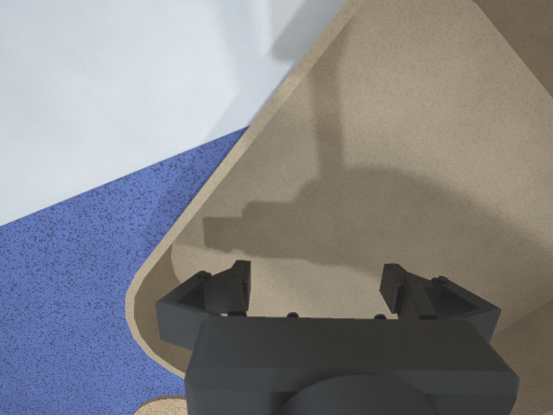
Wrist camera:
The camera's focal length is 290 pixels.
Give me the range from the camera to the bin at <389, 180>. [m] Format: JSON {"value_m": 0.176}
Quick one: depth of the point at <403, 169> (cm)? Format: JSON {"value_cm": 17.3}
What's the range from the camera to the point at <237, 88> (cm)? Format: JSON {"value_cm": 16.4}
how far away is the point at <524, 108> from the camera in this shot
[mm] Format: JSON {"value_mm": 158}
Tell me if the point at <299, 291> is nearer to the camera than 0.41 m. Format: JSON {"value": true}
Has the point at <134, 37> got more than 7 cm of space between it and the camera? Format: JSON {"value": true}
